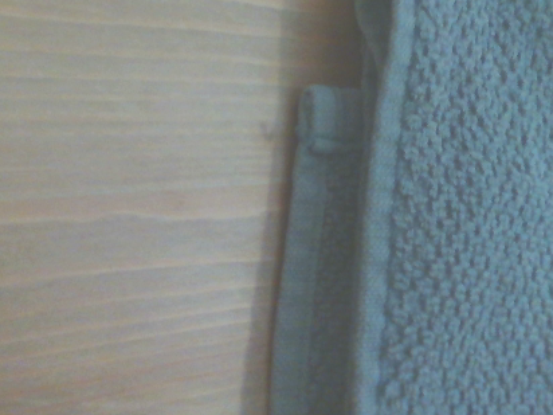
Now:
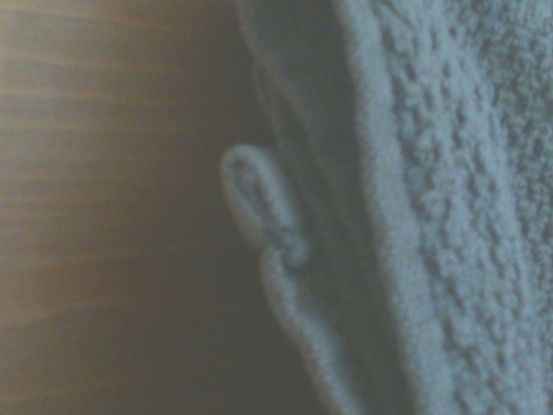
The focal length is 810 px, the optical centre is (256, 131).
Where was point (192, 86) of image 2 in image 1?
[335, 77]
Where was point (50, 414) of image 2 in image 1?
[260, 265]
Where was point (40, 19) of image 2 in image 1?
[253, 40]
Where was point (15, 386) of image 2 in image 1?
[243, 248]
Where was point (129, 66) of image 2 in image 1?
[299, 66]
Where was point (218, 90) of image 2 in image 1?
[350, 80]
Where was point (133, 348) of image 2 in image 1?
[303, 233]
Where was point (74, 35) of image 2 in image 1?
[270, 48]
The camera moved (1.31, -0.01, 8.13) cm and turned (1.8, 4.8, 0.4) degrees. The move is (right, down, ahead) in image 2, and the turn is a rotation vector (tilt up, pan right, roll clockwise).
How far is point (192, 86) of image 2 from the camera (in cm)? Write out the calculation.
Match in image 1: (335, 77)
Lens distortion: small
Corrected for the turn = (335, 77) rotated by (-1.8, -4.8, -0.4) degrees = (267, 102)
Disparity in x = 267 - 192 = 75 px
Pixels from centre = 267 - 256 = 11 px
Depth = (focal length · move right - pixels from centre · move ahead) / disparity = (810 · 1.31 - 11 · 8.13) / 75 = (1061.1 - 89.43) / 75 = 971.67 / 75 = 13.0 cm
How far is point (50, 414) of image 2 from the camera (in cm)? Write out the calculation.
Match in image 1: (260, 265)
Lens distortion: small
Corrected for the turn = (260, 265) rotated by (-1.8, -4.8, -0.4) degrees = (193, 292)
Disparity in x = 193 - 50 = 143 px
Pixels from centre = 193 - 256 = -63 px
Depth = (focal length · move right - pixels from centre · move ahead) / disparity = (810 · 1.31 - (-63) · 8.13) / 143 = (1061.1 - (-512.19)) / 143 = 1573.29 / 143 = 11.0 cm
